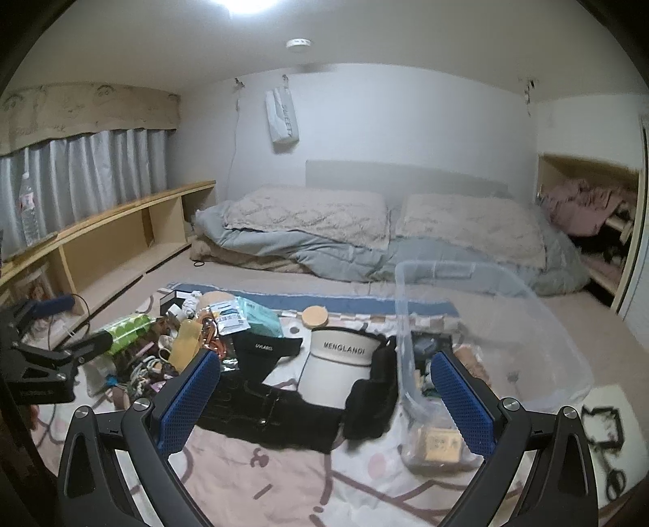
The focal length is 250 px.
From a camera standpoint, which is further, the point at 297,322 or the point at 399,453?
the point at 297,322

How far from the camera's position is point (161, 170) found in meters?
1.176

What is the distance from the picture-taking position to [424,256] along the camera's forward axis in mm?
856

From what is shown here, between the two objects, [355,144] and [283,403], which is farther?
[355,144]

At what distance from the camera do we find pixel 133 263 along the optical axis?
918 mm

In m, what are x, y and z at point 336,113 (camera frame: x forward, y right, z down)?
(1.099, 0.049, -0.860)

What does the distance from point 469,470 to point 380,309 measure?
19.30 inches

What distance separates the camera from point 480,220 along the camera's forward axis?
885 millimetres

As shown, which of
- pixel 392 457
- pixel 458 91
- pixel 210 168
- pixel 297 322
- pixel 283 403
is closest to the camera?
pixel 392 457

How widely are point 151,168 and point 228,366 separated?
132.9 centimetres

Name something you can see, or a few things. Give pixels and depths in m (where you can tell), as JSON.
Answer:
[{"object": "white visor", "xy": [337, 361], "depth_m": 0.463}, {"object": "clear bin", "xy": [487, 324]}, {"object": "blanket", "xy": [252, 466], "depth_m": 0.293}]

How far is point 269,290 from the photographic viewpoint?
0.831 metres

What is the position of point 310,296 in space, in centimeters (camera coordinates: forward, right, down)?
(77.3, -4.8, 5.4)

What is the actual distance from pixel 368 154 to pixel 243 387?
1.197 metres

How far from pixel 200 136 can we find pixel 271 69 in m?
0.584

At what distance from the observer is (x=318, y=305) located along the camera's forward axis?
0.669 meters

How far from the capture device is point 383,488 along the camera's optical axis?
10.29 inches

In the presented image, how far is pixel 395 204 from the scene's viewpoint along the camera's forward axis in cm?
126.6
